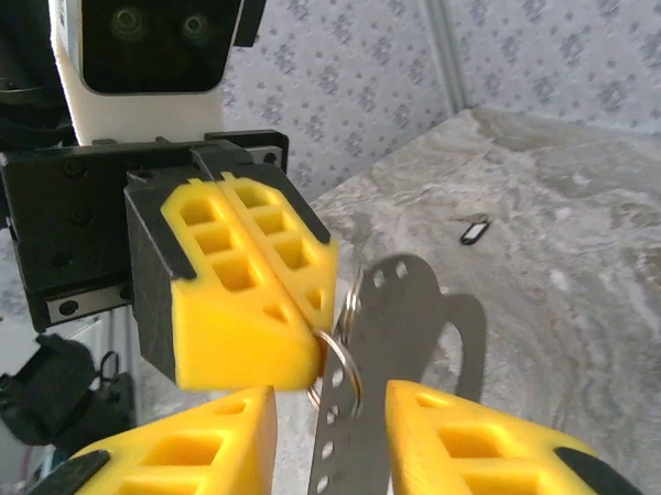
Q1. what depth is the spot at (389, 233) at
I need it in cm. Use a full sentence.
A1. The estimated depth of the spot at (389, 233) from the camera is 60.2 cm.

Q2. what is distance of the spot at (327, 66) to the camera
I need it in cm. Use a full sentence.
A2. Looking through the camera, the spot at (327, 66) is about 75.1 cm away.

Q3. Measure how far the spot at (72, 72) and the spot at (53, 56) are from each other. I need it in cm. Use a full sentence.
A3. The Euclidean distance from the spot at (72, 72) to the spot at (53, 56) measures 6.5 cm.

Q4. Of the two, the spot at (198, 420) and the spot at (72, 72), which is closest to the camera? Use a full sentence.
A4. Looking at the spot at (198, 420) and the spot at (72, 72), the camera sits closer to the spot at (198, 420).

Q5. Checking: how far is the spot at (223, 69) from my camera right now (cm)? Use a full sentence.
A5. The spot at (223, 69) is at a depth of 13.8 cm.

Q6. What's the range from the camera to the spot at (53, 56) (cm)? Use a full sentence.
A6. The camera depth at the spot at (53, 56) is 16.9 cm.

Q7. Estimate how far the spot at (327, 66) lies from the spot at (198, 420) in the physical scene. I need it in cm. Use a full sentence.
A7. The spot at (198, 420) and the spot at (327, 66) are 76.2 cm apart.

